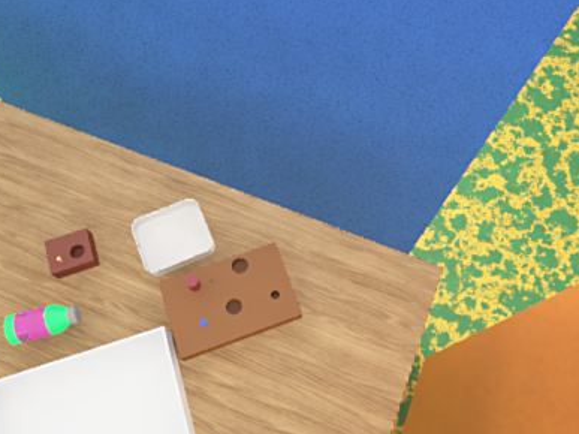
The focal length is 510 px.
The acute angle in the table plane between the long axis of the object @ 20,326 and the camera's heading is 77°.
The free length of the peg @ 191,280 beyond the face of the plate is 3.2 centimeters.
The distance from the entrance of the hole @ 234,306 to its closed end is 2.1 centimeters.
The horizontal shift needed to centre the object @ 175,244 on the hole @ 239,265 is 13.9 centimeters.
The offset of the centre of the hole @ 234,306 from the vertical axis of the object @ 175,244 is 17.8 centimeters.
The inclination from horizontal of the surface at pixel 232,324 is 0°.
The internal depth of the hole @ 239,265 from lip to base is 2.1 centimeters.
